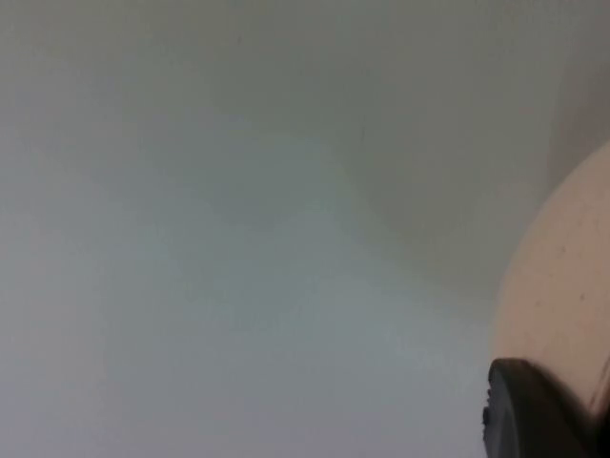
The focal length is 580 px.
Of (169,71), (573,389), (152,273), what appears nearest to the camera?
(573,389)

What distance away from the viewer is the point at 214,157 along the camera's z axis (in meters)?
0.22

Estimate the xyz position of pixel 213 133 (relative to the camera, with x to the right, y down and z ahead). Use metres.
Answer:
(-0.036, -0.040, 0.221)

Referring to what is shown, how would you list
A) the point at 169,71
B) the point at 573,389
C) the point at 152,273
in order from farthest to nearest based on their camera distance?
the point at 152,273, the point at 169,71, the point at 573,389

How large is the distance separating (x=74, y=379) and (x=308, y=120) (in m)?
0.14

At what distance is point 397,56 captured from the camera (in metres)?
0.22

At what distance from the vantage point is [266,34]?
0.21 metres

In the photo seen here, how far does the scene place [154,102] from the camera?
0.713 feet

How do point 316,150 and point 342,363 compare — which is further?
point 342,363

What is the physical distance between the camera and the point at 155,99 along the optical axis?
21.7cm

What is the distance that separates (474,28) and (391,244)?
3.38 inches

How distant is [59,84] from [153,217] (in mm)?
58

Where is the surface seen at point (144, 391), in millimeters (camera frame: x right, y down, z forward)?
(-70, 64, 249)

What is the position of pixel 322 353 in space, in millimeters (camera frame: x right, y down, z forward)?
(6, 48, 248)

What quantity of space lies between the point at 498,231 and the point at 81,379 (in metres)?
0.18

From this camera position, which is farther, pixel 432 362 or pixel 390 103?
pixel 432 362

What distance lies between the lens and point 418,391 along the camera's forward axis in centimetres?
25.4

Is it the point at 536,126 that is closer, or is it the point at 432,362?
the point at 536,126

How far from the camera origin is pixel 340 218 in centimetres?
23.2

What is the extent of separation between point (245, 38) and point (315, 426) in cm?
16.2

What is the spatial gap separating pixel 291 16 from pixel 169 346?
139 millimetres

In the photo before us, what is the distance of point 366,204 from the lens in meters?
0.23

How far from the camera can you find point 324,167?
0.23 meters
